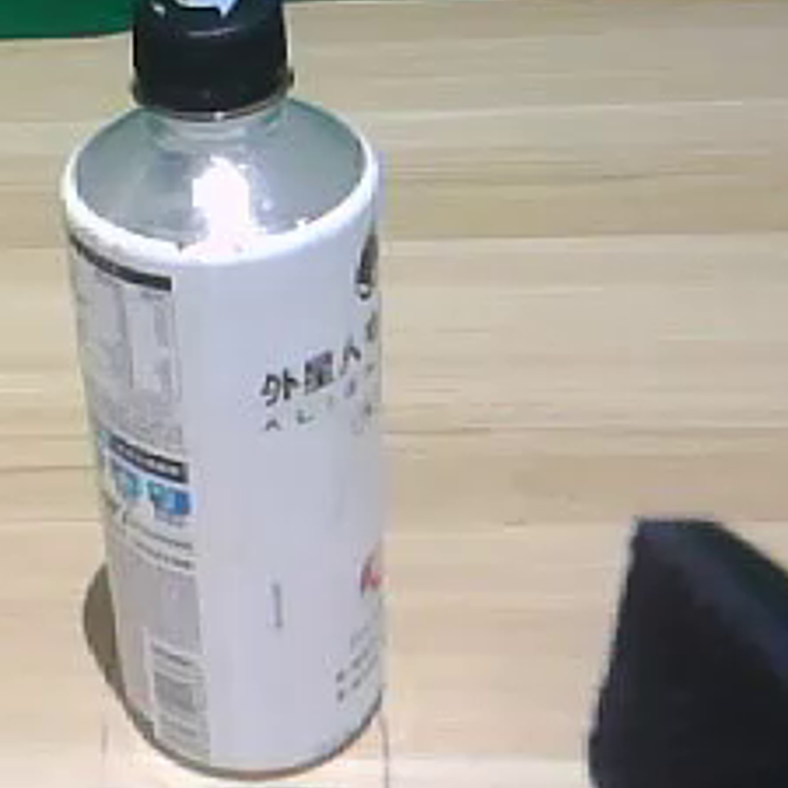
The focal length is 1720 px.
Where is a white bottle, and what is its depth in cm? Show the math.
Pixel: (232, 411)
Edges: (83, 377), (381, 375)
Size in the image = sqrt((381 - 83)^2 + (377 - 375)^2) = 298 px
True size: about 6.2 cm
Distance from the camera = focal length * true size / size in the image = 1720 * 6.2 / 298 = 35.8 cm
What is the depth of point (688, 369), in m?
0.523
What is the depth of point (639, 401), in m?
0.512
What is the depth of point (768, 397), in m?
0.509
